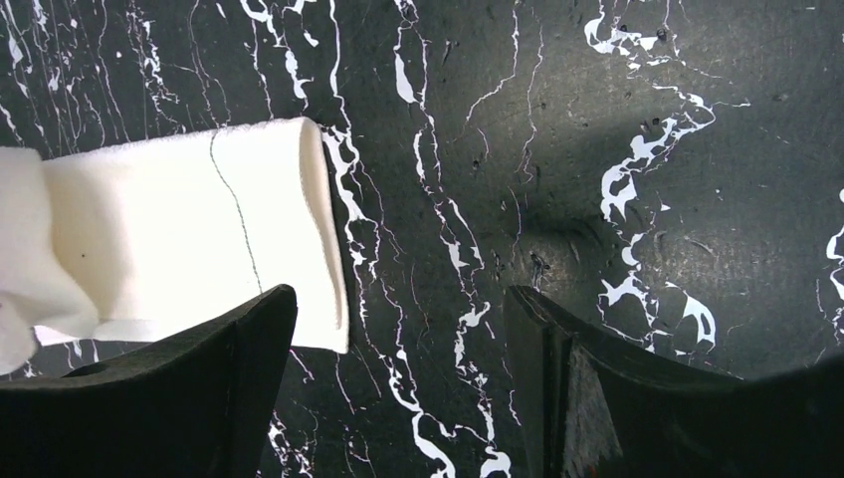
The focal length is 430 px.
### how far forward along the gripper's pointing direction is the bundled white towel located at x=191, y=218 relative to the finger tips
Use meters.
Roughly 0.13 m.

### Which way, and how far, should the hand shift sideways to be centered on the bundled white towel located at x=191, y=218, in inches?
Roughly 6 in left for the bundled white towel located at x=191, y=218.

